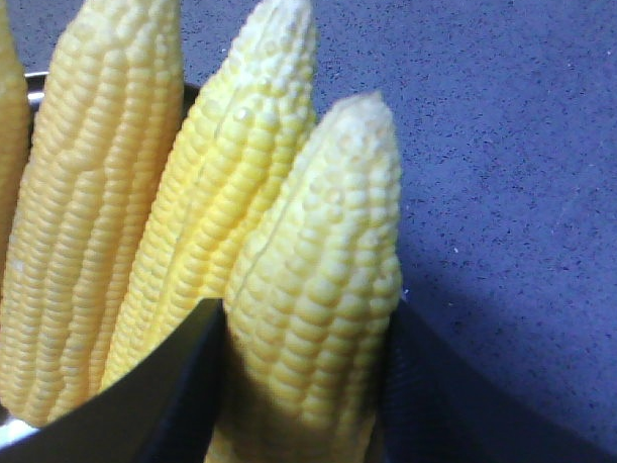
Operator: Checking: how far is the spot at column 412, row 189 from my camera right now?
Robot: 31.3 cm.
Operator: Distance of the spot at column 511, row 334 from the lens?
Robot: 27.8 cm.
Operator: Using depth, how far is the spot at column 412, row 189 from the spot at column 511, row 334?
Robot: 10.0 cm.
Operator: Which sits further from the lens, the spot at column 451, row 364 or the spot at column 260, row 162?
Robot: The spot at column 260, row 162.
